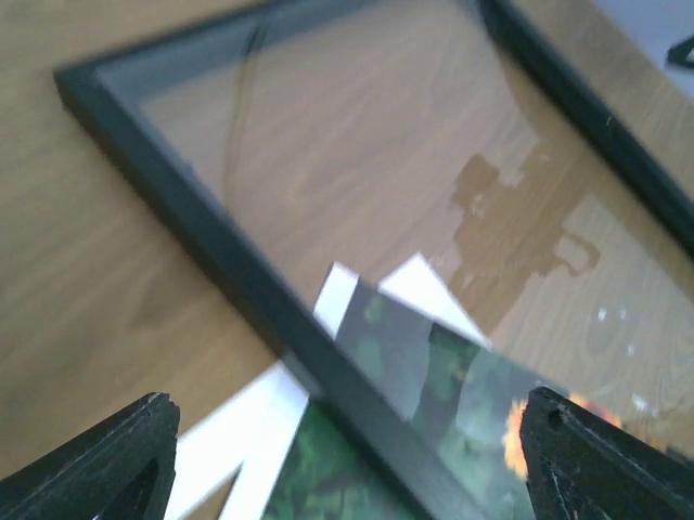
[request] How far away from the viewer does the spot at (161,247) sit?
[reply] 20.6 centimetres.
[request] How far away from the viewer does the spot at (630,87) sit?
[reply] 43.2 centimetres.
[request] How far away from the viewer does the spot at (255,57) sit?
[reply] 26.9 centimetres.
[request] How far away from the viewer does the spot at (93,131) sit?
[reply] 20.4 centimetres.
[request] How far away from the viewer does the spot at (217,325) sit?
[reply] 20.3 centimetres.
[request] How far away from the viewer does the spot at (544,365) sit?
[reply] 26.5 centimetres.
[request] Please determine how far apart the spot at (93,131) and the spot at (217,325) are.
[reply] 11.2 centimetres.
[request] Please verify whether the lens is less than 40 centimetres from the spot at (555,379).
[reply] Yep.
